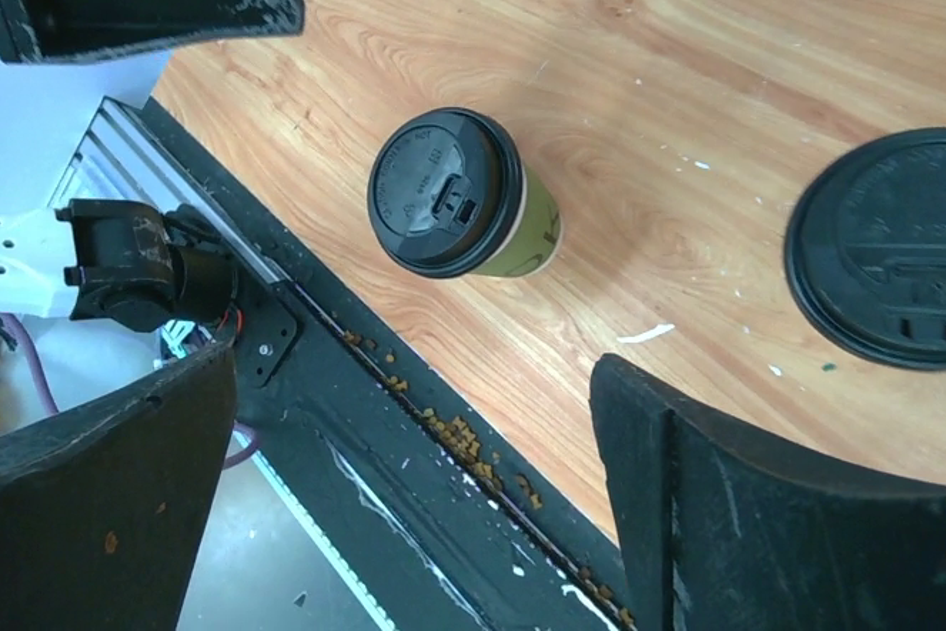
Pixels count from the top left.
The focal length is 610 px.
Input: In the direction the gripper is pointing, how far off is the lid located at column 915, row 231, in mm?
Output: 71 millimeters
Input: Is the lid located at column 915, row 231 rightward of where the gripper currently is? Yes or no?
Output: yes
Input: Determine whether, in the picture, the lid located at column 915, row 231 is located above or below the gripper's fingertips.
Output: above
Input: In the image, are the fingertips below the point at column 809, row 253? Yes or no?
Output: yes
